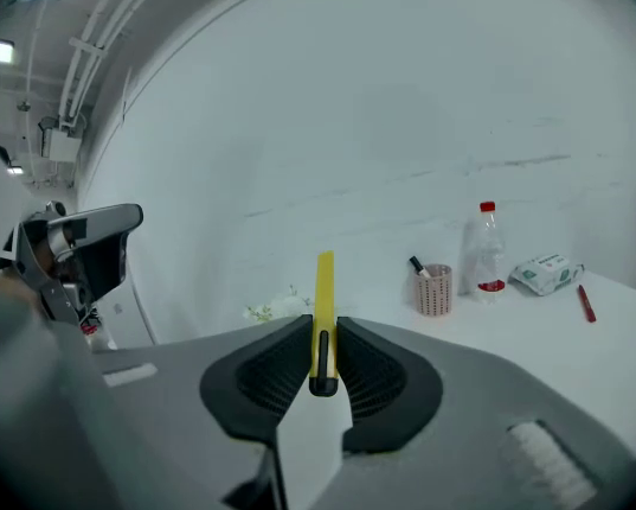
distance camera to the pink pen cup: 32.8cm
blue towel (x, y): no blue towel in this image
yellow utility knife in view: true
